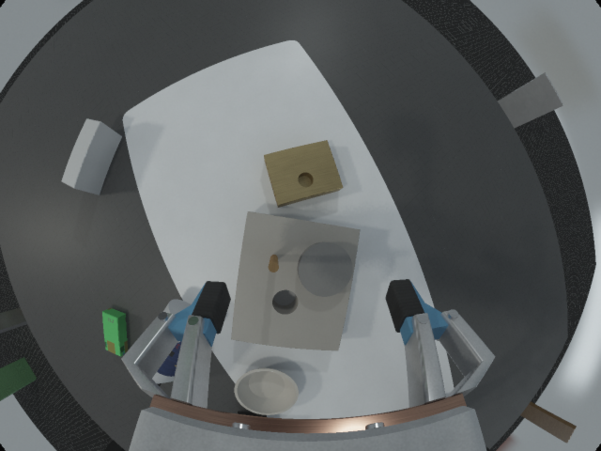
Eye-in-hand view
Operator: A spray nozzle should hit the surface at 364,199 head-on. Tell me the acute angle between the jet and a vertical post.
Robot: ~0 deg
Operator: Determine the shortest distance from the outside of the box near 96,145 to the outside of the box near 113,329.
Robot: ~13.9 cm
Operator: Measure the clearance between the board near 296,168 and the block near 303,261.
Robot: ~1.1 cm
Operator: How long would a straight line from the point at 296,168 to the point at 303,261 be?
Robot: ~9.0 cm
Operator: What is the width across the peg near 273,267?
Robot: ~0.7 cm
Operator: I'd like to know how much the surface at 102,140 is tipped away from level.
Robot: ~90 deg
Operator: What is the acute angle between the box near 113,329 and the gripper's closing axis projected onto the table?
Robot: ~81 deg
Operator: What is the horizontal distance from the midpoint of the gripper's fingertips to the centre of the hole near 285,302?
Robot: ~3.4 cm
